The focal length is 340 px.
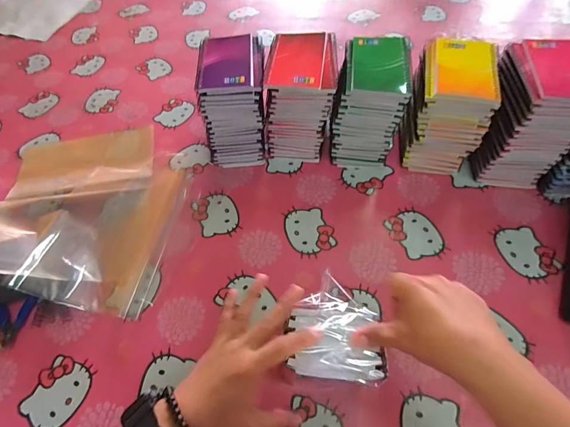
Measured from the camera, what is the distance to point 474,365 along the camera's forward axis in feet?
0.85

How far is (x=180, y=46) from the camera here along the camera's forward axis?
81.0 centimetres

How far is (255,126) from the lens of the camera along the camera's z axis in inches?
21.44

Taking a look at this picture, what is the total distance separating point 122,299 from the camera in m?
0.48

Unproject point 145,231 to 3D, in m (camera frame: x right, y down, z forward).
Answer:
(-0.228, 0.028, 0.537)

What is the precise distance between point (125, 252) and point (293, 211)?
0.906 feet

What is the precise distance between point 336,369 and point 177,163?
45.3 centimetres

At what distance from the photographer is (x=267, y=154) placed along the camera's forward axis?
2.006 ft

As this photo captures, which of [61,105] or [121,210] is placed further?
[61,105]

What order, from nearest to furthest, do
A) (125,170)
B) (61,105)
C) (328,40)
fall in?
(328,40)
(125,170)
(61,105)

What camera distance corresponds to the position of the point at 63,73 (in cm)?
75.7

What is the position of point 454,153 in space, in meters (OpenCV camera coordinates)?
(0.271, -0.098, 0.559)

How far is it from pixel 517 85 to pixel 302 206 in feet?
1.16

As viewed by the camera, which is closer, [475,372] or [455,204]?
[475,372]

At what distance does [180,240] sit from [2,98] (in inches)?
23.64

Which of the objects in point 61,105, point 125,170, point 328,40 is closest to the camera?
point 328,40

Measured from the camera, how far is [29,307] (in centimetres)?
47.6

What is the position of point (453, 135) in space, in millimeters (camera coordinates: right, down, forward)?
(256, -121, 527)

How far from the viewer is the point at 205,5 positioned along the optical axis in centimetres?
91.1

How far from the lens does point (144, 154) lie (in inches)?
24.59

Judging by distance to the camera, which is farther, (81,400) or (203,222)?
(203,222)

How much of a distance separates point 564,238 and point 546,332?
153 millimetres

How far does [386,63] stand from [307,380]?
0.45 meters
